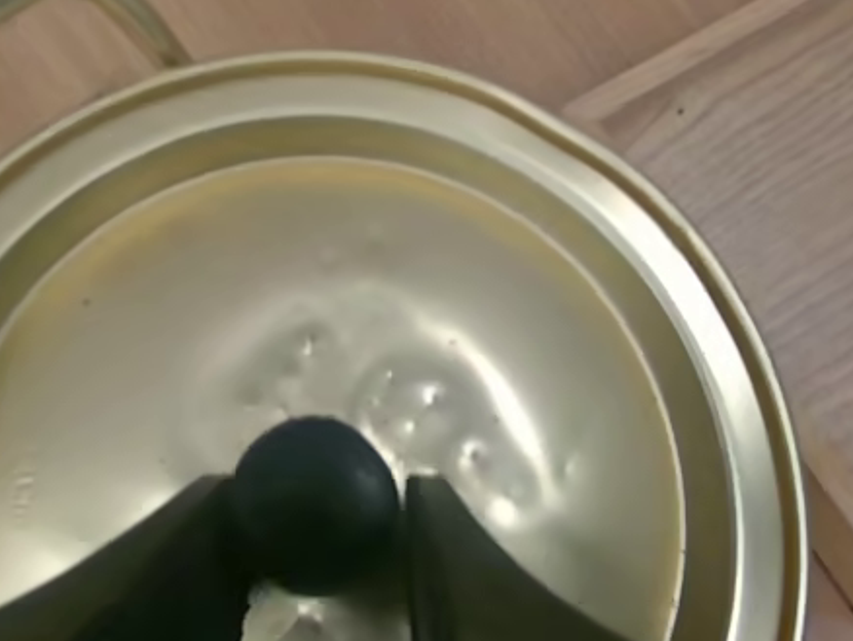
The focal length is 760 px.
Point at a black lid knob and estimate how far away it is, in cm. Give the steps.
Position in the image: (316, 505)
Edges: (242, 537), (390, 472)
Size in the image = sqrt((390 - 242)**2 + (537 - 472)**2) = 162 px
Actual size ~ 2.5 cm
Distance = focal length * actual size / size in the image = 760 * 2.5 / 162 = 11.7 cm
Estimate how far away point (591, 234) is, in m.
0.142
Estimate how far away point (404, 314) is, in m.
0.137
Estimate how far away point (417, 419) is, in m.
0.134
